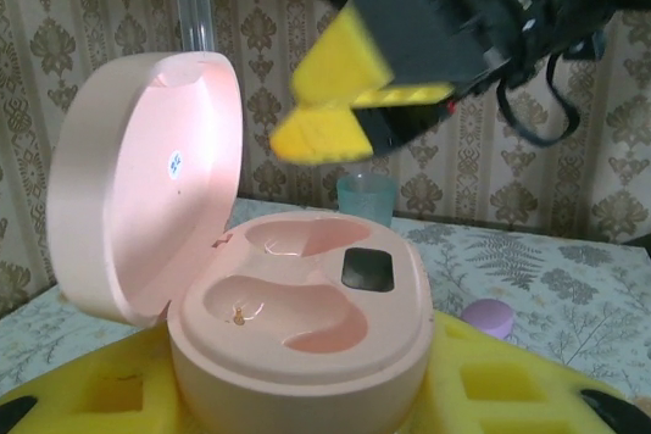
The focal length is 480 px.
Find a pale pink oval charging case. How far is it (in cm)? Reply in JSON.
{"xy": [298, 312], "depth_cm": 6.4}
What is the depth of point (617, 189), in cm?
66.9
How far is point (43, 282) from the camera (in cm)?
61.5
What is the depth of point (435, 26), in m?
0.181
